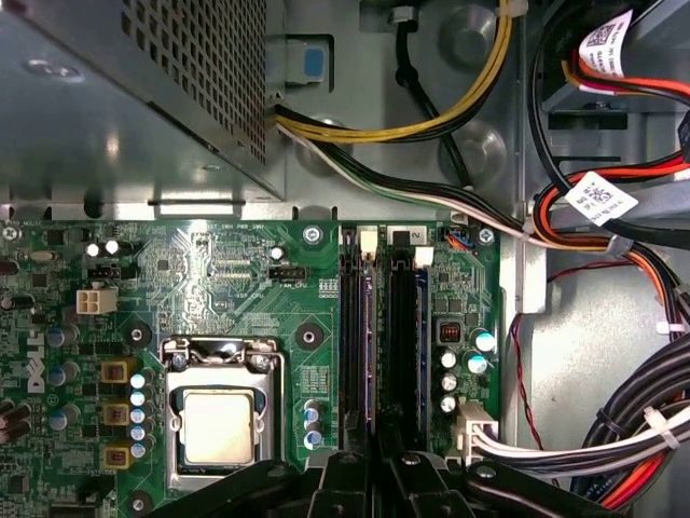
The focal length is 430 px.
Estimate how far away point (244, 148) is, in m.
0.125
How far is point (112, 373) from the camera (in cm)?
17.9
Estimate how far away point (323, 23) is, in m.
0.190
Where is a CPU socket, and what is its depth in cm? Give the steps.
Position in the image: (223, 382)
Endpoints: (165, 413), (285, 413)
Size in the image = 285 - 165 = 120 px
Physical size: about 5.0 cm
Depth = focal length * physical size / size in the image = 430 * 5.0 / 120 = 17.9 cm
